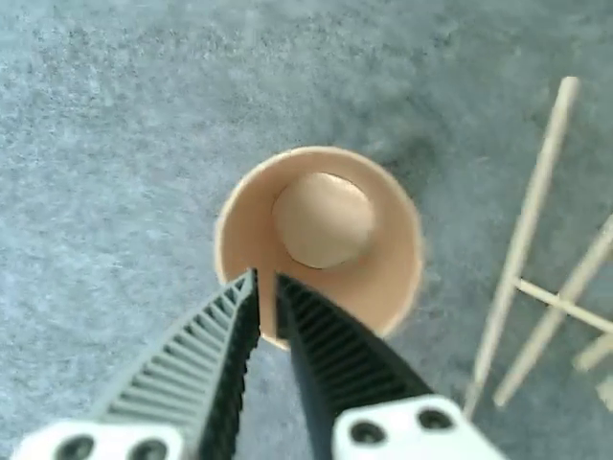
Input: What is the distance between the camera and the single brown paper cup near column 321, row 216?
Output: Approximately 22.7 cm.
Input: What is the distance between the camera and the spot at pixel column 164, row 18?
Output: Approximately 22.9 cm.
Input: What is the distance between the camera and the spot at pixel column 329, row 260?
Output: Approximately 23.0 cm.
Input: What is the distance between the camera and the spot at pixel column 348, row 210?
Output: Approximately 22.6 cm.
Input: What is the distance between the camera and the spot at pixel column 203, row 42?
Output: Approximately 22.9 cm.
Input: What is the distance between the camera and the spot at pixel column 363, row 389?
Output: Approximately 8.7 cm.
